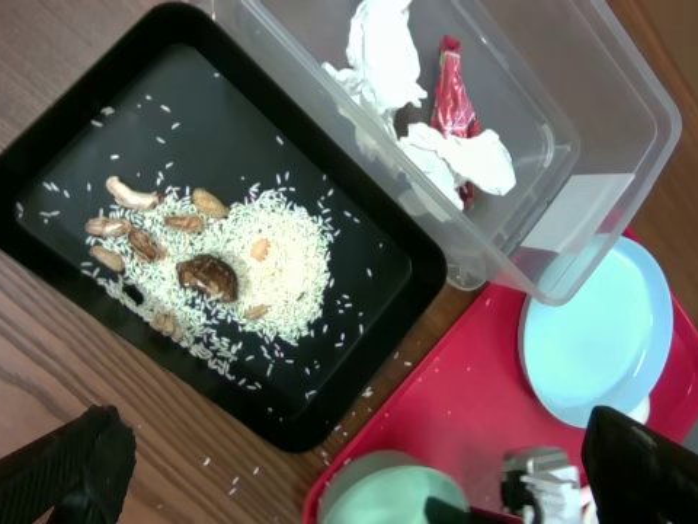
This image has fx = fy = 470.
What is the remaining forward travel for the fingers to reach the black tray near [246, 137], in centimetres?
27.4 cm
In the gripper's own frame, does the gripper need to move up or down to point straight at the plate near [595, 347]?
down
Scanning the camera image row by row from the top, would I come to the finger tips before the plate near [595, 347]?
no
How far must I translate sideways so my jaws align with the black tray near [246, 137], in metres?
left 0.081 m
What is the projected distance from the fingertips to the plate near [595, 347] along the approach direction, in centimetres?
31.1 cm
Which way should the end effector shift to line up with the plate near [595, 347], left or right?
right
